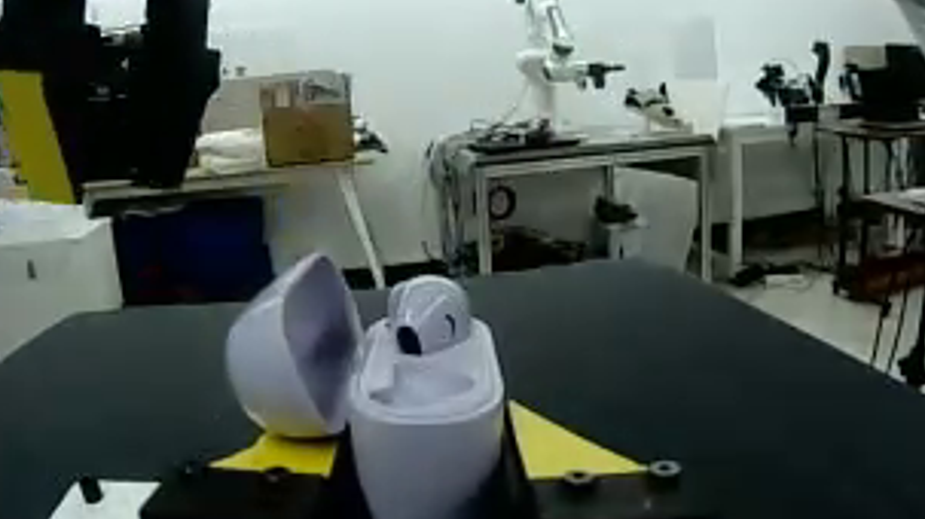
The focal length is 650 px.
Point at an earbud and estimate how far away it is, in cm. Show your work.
Position in the image: (425, 306)
Endpoints: (389, 315), (468, 315)
Size in pixels = 468 - 389 = 79 px
Real size: about 1.4 cm
Depth = focal length * real size / size in pixels = 650 * 1.4 / 79 = 11.5 cm
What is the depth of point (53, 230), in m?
1.91
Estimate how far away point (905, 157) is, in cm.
283.3
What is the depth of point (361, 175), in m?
3.08
